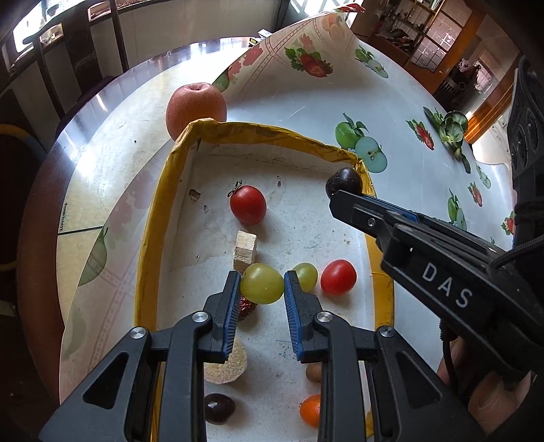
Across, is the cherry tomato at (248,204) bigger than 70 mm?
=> no
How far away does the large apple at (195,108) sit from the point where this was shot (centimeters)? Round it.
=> 17 cm
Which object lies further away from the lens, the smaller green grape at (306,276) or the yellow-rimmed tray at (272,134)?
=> the yellow-rimmed tray
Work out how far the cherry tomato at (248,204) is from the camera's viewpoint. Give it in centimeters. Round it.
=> 17 cm
